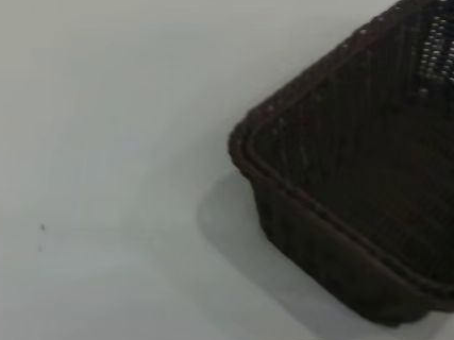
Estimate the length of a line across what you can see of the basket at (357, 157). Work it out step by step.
Real size: about 21.2 cm
Edges: (354, 33), (354, 309)
Apparent size = 309 - 33 = 276 px
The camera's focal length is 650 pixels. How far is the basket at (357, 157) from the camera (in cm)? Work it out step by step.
Distance from the camera = focal length * real size / apparent size = 650 * 21.2 / 276 = 49.9 cm
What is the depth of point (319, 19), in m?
0.671
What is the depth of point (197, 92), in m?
0.609
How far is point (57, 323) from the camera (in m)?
0.474
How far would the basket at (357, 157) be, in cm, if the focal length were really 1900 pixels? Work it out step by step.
Distance from the camera = focal length * real size / apparent size = 1900 * 21.2 / 276 = 145.9 cm
